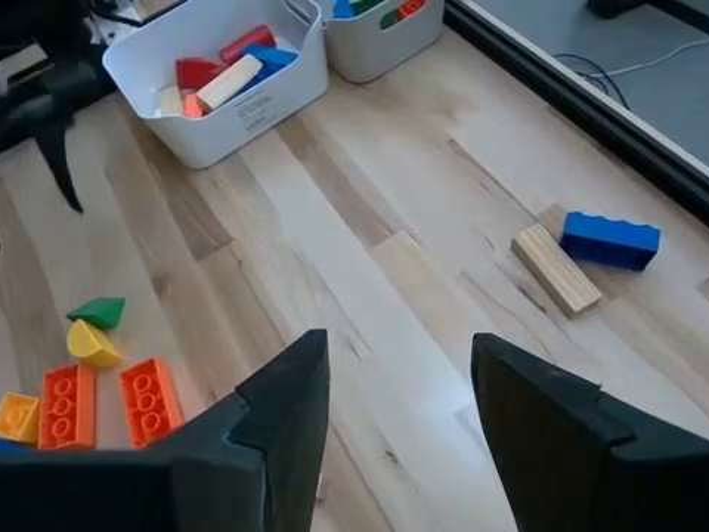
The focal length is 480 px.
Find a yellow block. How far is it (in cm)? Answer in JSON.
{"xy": [92, 348], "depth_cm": 37.4}
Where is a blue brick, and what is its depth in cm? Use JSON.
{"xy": [613, 243], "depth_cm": 34.3}
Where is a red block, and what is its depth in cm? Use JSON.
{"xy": [259, 36], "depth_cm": 52.8}
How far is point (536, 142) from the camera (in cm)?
43.4
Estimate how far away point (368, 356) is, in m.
0.366
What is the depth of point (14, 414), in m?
0.368
